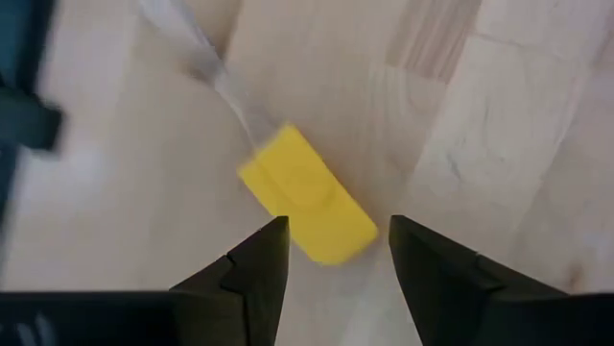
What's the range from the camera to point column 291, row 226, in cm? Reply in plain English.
In camera coordinates, point column 291, row 226 has a depth of 12.6 cm.

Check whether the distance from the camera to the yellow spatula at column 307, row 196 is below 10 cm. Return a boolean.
false

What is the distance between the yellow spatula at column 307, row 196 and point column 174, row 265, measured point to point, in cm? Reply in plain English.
Going straight from the yellow spatula at column 307, row 196 to point column 174, row 265 covers 8.2 cm.

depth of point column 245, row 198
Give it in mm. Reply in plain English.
The estimated depth of point column 245, row 198 from the camera is 144 mm.

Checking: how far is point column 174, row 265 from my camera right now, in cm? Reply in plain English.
The z-distance from the camera to point column 174, row 265 is 15.4 cm.

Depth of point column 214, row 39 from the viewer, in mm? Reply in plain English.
From the viewpoint of this photo, point column 214, row 39 is 143 mm away.

